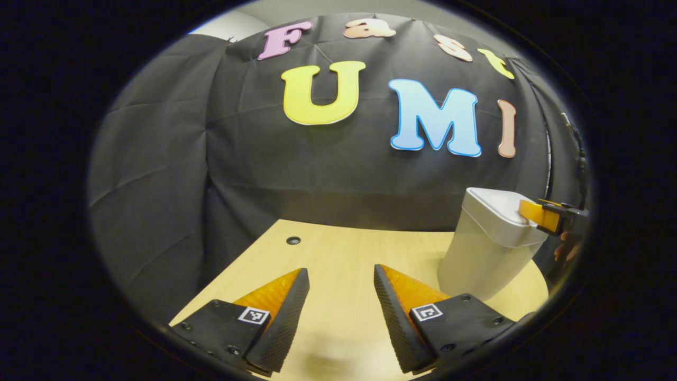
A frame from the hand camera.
Question: Compute the depth of the point at [240, 122] in camera coordinates.
1: 62.4 cm
2: 99.9 cm
Answer: 1

Question: How far from the camera would you say the point at [208, 218] is?
1: 78.1 cm
2: 114.2 cm
Answer: 1

Question: Distance of the point at [274, 172] from the lens?
1: 32.0 cm
2: 67.6 cm
Answer: 2

Question: How far does the camera sit from the point at [334, 315]?
1: 15.6 cm
2: 30.0 cm
Answer: 2

